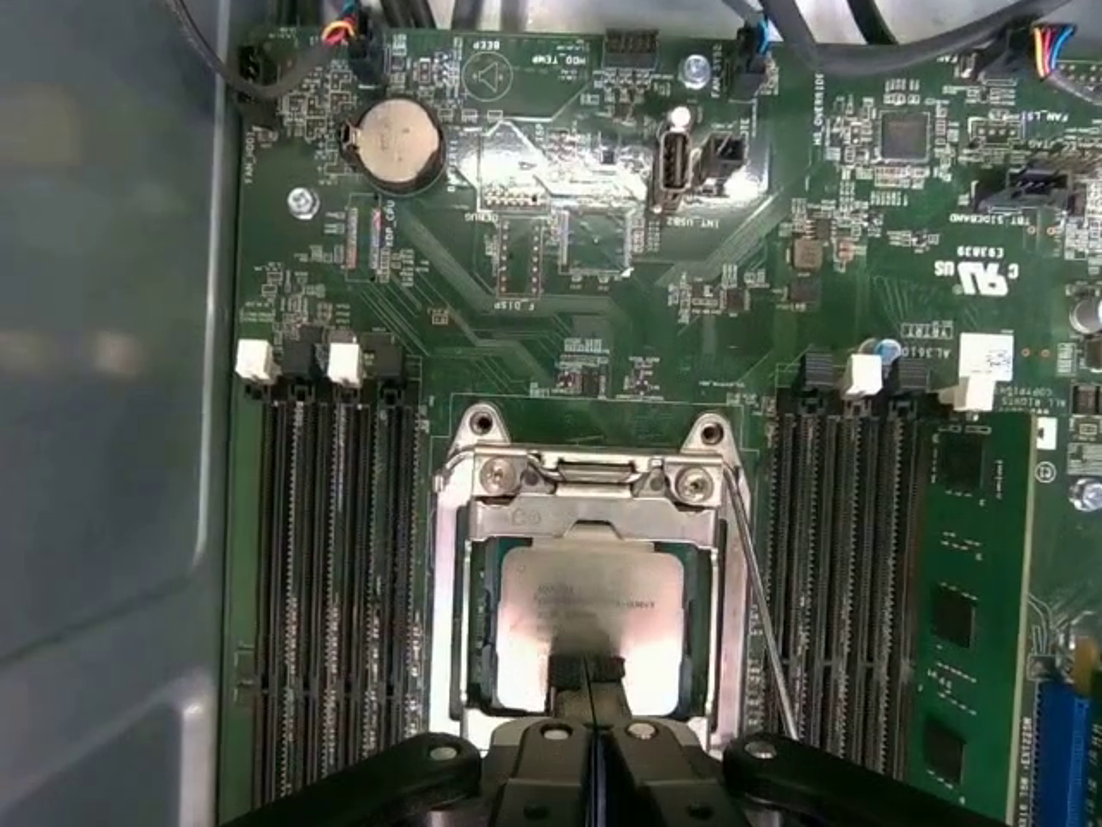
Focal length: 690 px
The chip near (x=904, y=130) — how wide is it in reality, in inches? 0.4 inches wide.
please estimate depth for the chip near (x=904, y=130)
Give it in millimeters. 165 millimeters.
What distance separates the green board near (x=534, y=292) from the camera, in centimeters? About 16.6 centimeters from the camera.
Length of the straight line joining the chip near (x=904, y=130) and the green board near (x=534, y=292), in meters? Straight line: 0.098 meters.
